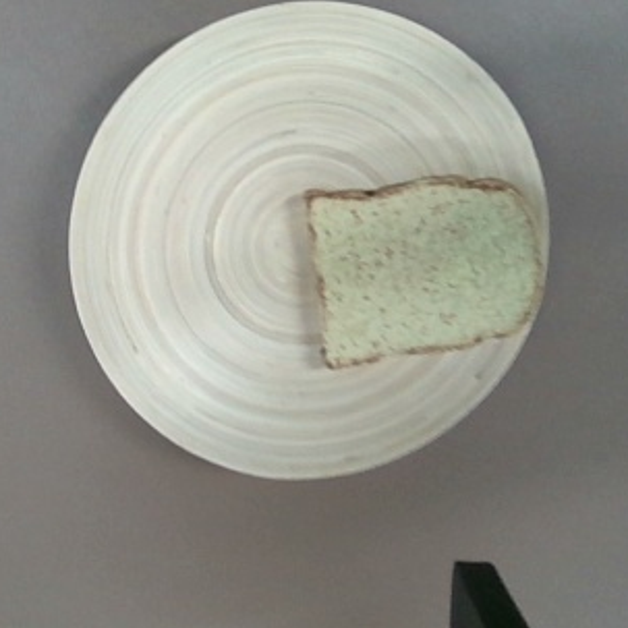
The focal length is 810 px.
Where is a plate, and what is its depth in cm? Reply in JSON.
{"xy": [284, 100], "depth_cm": 49.8}
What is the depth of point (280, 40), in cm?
48.3
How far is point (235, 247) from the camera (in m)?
0.522
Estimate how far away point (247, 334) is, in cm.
53.6
